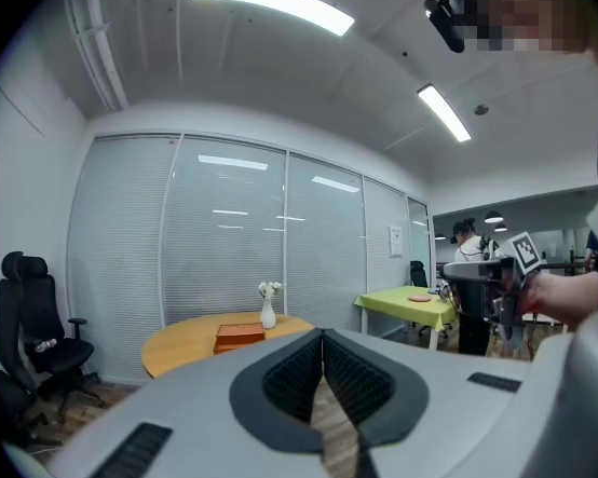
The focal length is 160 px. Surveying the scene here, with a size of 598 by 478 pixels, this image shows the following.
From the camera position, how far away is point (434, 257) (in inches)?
109.31

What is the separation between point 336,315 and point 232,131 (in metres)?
2.314

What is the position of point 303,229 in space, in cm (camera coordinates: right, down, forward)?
(4.9, -10.2, 169.3)

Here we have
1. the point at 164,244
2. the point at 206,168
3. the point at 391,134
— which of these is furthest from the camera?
the point at 391,134

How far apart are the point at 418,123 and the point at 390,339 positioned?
12.484 ft

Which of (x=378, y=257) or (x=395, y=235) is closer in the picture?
(x=378, y=257)

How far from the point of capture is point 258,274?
1466 millimetres

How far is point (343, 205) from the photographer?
194.5 cm

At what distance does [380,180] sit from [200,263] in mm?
2574

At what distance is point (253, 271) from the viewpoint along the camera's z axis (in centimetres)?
145.1

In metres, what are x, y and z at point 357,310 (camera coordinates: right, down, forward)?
(0.728, 0.892, 1.837)

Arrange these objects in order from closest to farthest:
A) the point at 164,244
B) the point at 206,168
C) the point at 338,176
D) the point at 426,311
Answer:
the point at 426,311, the point at 164,244, the point at 206,168, the point at 338,176

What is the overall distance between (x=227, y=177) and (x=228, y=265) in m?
0.825

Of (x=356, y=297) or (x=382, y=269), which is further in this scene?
(x=382, y=269)

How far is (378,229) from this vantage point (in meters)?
2.148

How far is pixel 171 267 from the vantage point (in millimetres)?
1193

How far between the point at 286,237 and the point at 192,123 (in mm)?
1546

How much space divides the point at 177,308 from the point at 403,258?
298.7 cm

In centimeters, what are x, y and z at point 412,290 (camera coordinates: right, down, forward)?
(152.8, 68.7, 182.0)

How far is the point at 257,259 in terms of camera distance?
148.3 cm

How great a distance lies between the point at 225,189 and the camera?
1.446m

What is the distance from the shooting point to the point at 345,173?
203.8cm

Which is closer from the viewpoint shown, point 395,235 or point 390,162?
point 395,235
